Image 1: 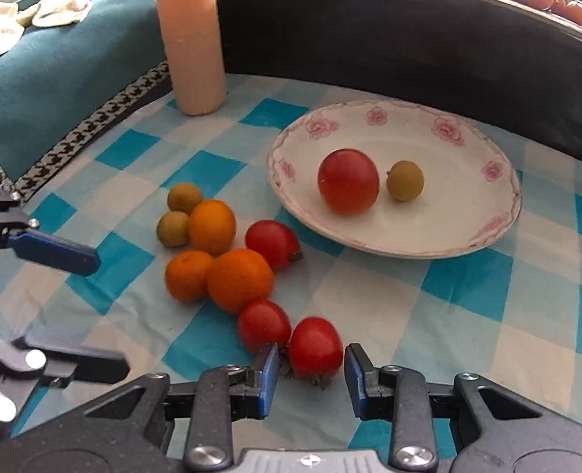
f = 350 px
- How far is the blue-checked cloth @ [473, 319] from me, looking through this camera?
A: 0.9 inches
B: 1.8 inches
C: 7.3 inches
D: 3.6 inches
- C
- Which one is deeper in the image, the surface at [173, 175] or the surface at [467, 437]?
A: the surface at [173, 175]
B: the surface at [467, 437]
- A
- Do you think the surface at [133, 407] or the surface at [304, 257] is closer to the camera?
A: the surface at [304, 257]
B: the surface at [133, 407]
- B
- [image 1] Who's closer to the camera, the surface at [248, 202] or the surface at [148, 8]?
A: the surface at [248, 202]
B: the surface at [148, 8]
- A
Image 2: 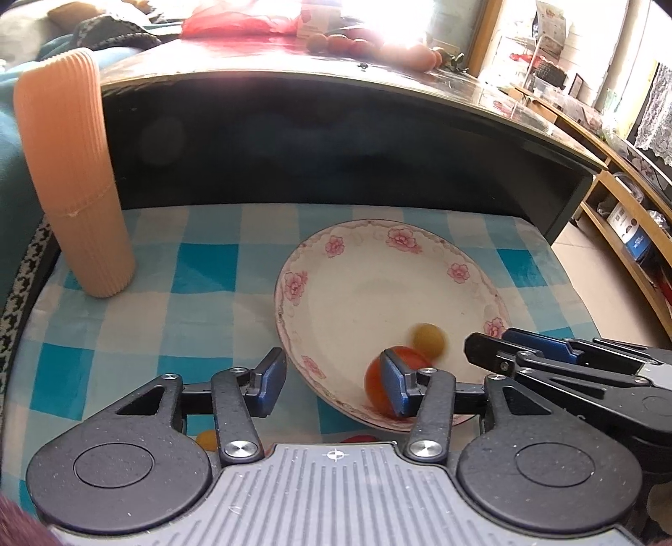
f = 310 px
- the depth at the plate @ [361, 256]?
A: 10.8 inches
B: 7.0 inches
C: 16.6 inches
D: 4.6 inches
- A
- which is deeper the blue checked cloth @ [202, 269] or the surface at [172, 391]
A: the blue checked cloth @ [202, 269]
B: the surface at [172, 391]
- A
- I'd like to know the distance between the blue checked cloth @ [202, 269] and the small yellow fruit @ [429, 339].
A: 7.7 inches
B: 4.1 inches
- A
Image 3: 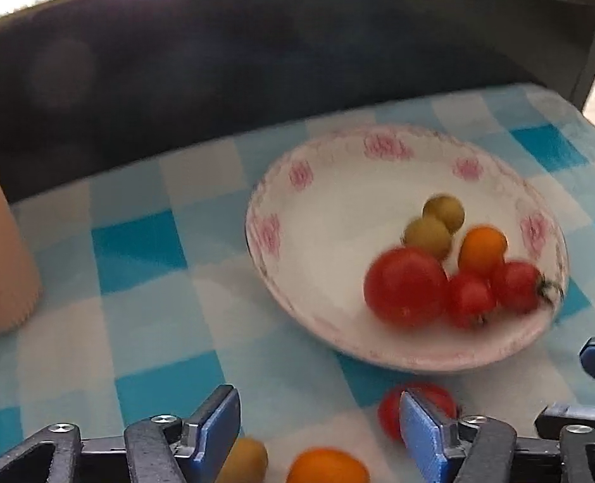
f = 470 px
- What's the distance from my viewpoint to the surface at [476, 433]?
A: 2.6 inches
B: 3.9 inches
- B
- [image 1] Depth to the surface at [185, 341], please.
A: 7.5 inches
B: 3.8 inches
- A
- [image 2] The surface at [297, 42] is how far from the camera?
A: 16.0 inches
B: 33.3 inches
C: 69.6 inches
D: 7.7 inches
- A
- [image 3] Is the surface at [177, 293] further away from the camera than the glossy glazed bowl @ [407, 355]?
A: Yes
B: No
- A
